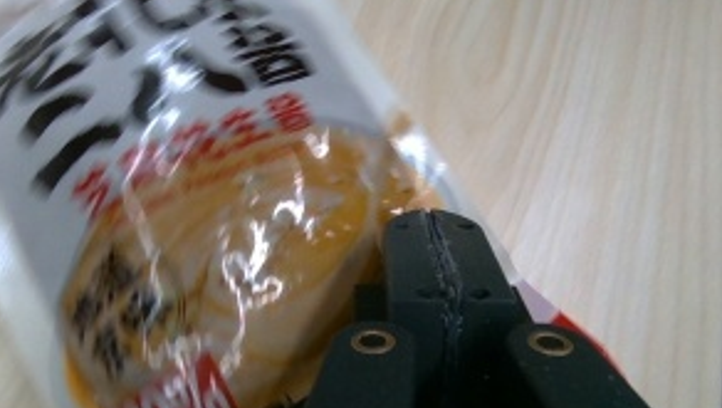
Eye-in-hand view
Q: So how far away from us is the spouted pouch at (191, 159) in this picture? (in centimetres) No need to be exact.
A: 10 centimetres
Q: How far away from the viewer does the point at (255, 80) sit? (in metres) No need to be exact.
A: 0.11 metres
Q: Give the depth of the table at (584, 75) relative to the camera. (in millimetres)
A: 142 millimetres
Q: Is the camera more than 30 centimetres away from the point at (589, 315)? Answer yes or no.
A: no
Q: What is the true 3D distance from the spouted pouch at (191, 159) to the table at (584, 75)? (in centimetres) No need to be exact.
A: 10 centimetres
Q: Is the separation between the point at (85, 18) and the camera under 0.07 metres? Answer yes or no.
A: no
